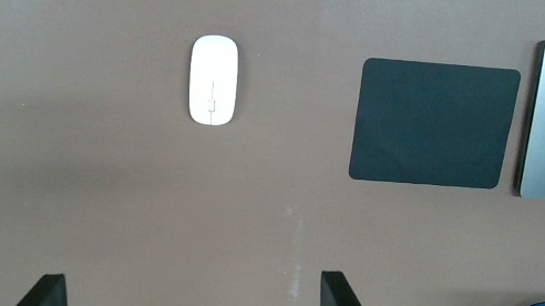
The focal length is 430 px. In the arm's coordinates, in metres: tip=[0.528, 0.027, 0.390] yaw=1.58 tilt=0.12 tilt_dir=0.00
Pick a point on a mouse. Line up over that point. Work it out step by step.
Mouse: at (215, 52)
Spot straight below the gripper: (214, 103)
Offset right in the image ≈ 0.002 m
Offset up in the image ≈ 0.063 m
Image right, in the arm's axes = (cos(yaw), sin(yaw)) = (cos(1.58), sin(1.58)) = (-0.009, 1.000)
Image up, in the arm's axes = (-sin(yaw), cos(yaw)) = (-1.000, -0.009)
Move = offset right × image right + offset up × image up = 0.002 × (-0.009, 1.000) + 0.063 × (-1.000, -0.009) = (-0.063, 0.001) m
Goal = tip + move = (0.528, 0.027) + (-0.063, 0.001) = (0.465, 0.028) m
Distance to move = √((-0.063)² + 0.001²) = 0.063 m
Lined up before moving (within 0.02 m)? 0.063 ≥ 0.02, so no
